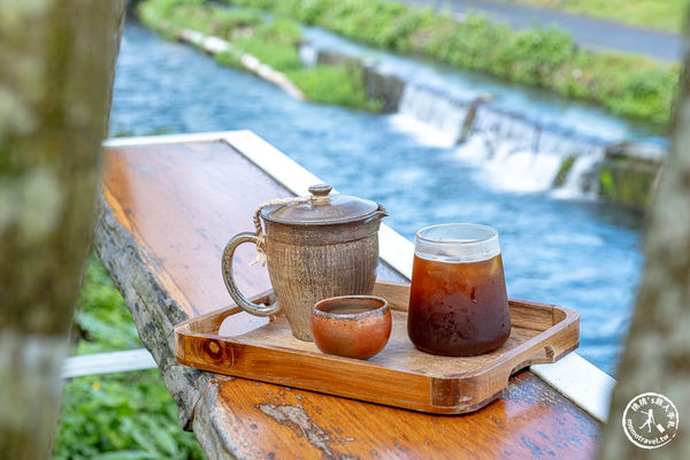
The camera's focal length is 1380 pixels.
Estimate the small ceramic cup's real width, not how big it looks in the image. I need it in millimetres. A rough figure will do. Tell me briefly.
roughly 66 mm
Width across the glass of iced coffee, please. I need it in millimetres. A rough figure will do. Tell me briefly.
Somewhere near 81 mm.
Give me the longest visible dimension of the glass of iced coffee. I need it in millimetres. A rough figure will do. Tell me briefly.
About 113 mm, I think.
